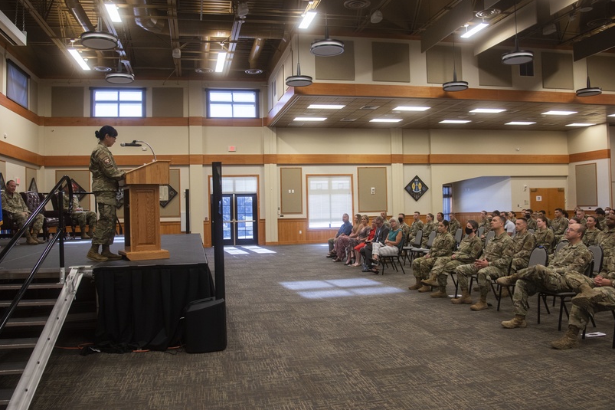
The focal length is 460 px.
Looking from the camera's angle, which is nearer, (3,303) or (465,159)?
(3,303)

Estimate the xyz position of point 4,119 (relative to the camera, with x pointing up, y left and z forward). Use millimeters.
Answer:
(2224, 7930, 11745)

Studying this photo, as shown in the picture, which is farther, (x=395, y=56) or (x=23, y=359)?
(x=395, y=56)

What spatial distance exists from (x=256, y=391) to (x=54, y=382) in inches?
64.6

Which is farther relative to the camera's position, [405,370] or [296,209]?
[296,209]

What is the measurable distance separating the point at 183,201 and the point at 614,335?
1332 cm

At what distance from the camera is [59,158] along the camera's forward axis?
48.3 feet

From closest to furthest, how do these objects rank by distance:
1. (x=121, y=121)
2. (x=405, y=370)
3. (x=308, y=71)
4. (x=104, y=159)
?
(x=405, y=370), (x=104, y=159), (x=308, y=71), (x=121, y=121)

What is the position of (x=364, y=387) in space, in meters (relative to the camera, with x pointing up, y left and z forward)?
(-1.37, -0.43, 3.50)

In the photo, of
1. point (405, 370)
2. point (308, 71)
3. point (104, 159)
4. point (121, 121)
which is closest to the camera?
point (405, 370)

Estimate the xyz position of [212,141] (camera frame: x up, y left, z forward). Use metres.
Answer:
(2.21, 3.30, 15.81)

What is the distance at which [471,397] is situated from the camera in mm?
3293

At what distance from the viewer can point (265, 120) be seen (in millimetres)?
16029

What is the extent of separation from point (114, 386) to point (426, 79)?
1187cm

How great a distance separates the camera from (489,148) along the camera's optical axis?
58.7ft

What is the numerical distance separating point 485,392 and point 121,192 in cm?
396

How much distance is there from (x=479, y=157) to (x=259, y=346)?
602 inches

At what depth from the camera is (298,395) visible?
11.0 ft

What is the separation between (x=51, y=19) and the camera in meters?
11.1

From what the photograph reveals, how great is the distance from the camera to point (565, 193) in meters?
18.5

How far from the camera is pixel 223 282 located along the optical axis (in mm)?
4669

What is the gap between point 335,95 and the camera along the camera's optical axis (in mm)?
12249

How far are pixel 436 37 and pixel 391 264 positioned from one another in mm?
6165
